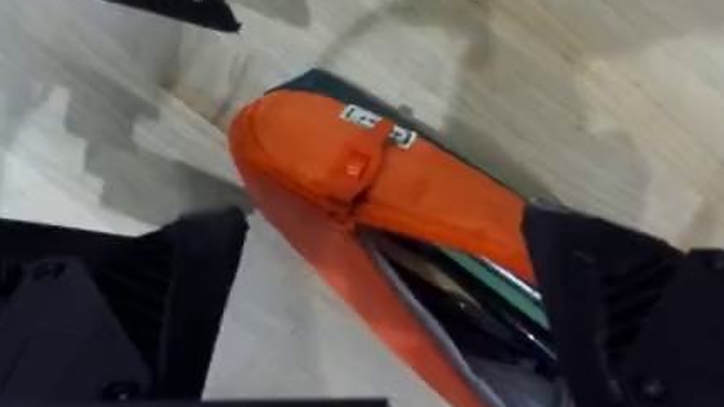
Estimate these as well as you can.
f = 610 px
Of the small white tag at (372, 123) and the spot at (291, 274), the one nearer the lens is the small white tag at (372, 123).
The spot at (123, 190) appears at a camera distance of 37.2 cm.
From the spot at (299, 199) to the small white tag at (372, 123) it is 5.8 cm.
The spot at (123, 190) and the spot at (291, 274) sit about 11.3 cm from each other.
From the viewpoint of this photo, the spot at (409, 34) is 32.7 cm away.
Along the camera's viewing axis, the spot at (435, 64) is 32.9 cm out.
